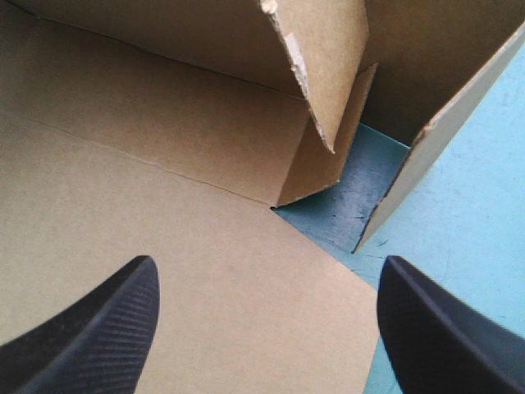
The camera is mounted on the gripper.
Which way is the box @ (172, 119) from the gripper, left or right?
left
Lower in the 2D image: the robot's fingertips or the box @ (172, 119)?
the robot's fingertips
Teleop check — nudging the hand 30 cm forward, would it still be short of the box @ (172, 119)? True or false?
false
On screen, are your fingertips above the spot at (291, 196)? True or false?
false
